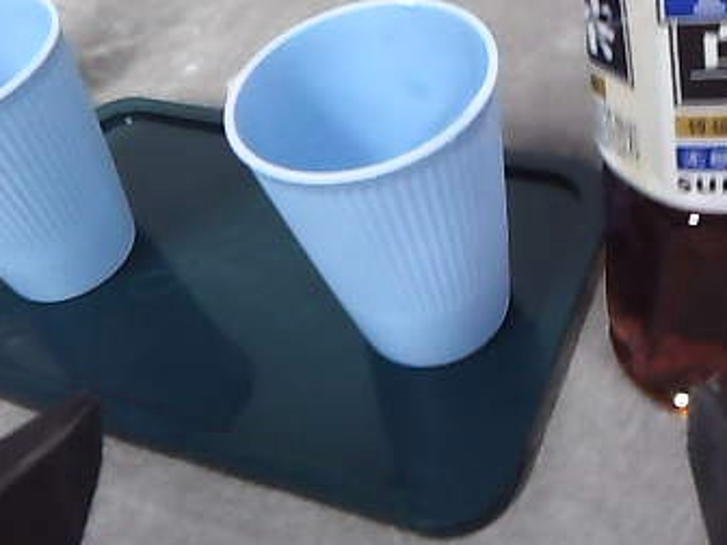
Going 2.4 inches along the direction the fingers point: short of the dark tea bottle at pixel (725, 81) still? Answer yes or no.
yes
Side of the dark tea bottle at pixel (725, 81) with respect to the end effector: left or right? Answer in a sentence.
To bring the tool in line with the dark tea bottle at pixel (725, 81), nudge it right.
